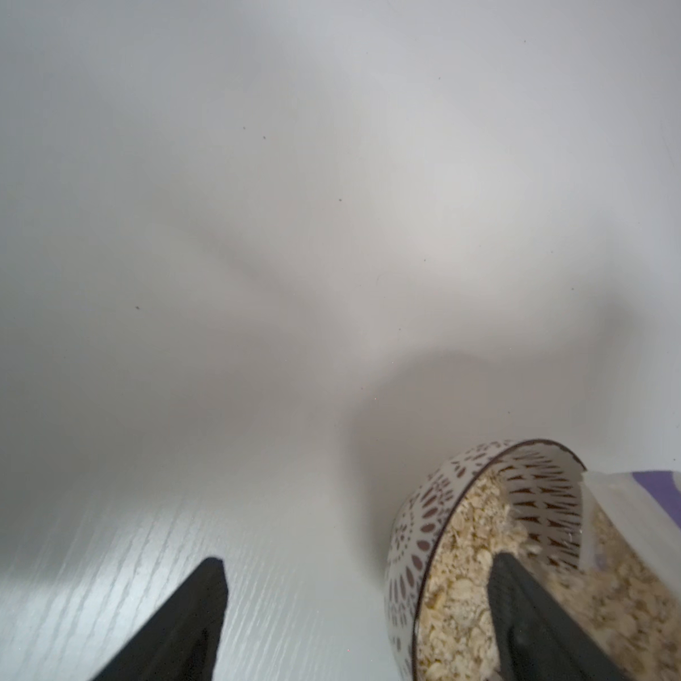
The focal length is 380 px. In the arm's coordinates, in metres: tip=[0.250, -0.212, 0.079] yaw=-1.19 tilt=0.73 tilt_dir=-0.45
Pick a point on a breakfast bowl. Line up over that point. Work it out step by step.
Breakfast bowl: pixel (420, 513)
Where the gripper would land: (272, 485)
Gap right in the image ≈ 0.038 m
Gap up in the image ≈ -0.004 m
Image right, in the arm's axes = (cos(yaw), sin(yaw)) = (cos(-1.19), sin(-1.19)) = (0.372, -0.928)
Image up, in the arm's axes = (-sin(yaw), cos(yaw)) = (0.928, 0.372)
Move = gap right × image right + gap up × image up = 0.038 × (0.372, -0.928) + (-0.004) × (0.928, 0.372) = (0.010, -0.037) m
Target = tip + move = (0.250, -0.212) + (0.010, -0.037) = (0.260, -0.249) m
Distance to move = √(0.010² + (-0.037)²) = 0.038 m
Already lined up (within 0.02 m)? 0.038 ≥ 0.02, so no
